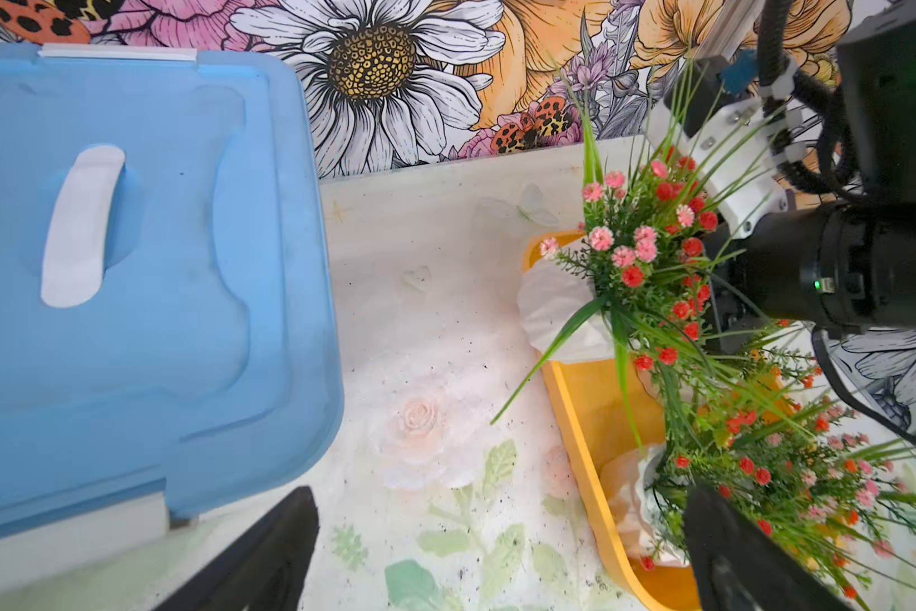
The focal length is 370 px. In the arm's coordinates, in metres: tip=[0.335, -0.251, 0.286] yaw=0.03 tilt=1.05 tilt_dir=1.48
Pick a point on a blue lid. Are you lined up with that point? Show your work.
Blue lid: at (170, 387)
Where the gripper would land if lowered vertically: (439, 538)
Error right in the image ≈ -0.146 m
Error up in the image ≈ 0.054 m
Image right, in the arm's axes = (cos(yaw), sin(yaw)) = (cos(0.03), sin(0.03)) = (1.000, 0.030)
Image up, in the arm's axes = (-sin(yaw), cos(yaw)) = (-0.030, 1.000)
Move = error right × image right + error up × image up = -0.146 × (1.000, 0.030) + 0.054 × (-0.030, 1.000) = (-0.148, 0.050) m
Target = tip + move = (0.335, -0.251) + (-0.148, 0.050) = (0.187, -0.201) m
Distance to move = √((-0.148)² + 0.050²) = 0.156 m
Lined up (within 0.02 m)? 0.156 ≥ 0.02, so no
